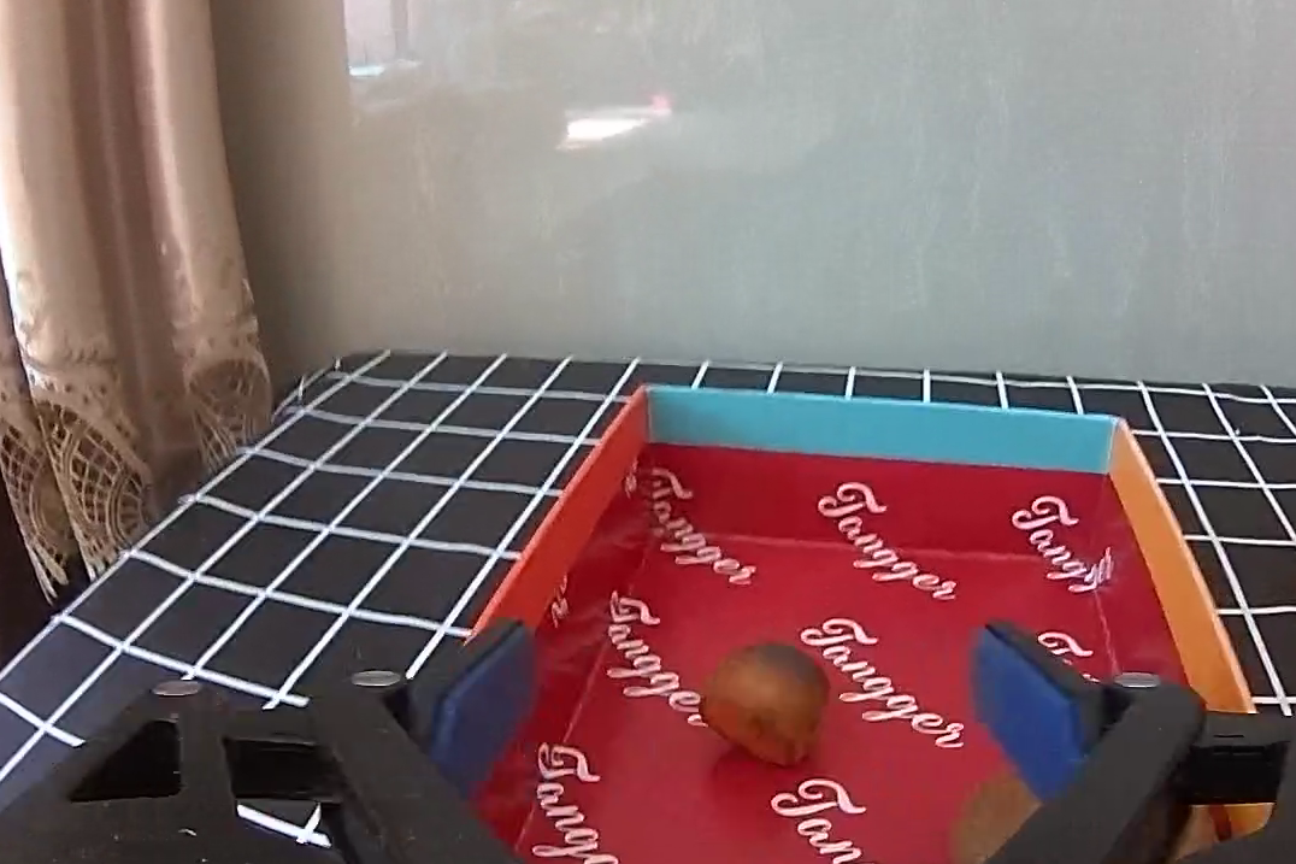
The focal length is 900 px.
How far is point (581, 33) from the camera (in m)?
0.47
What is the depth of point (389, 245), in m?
0.53
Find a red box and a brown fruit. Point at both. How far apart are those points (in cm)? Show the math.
Red box: at (878, 478), depth ≈ 30.6 cm
Brown fruit: at (766, 701), depth ≈ 21.1 cm
Difference in the image plane ≈ 6.2 cm
Depth difference = 30.6 - 21.1 = 9.5 cm
Straight-line distance = √(difference in the image plane² + depth difference²) = √(6.2² + 9.5²) = 11.3 cm
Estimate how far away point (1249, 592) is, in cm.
28.6
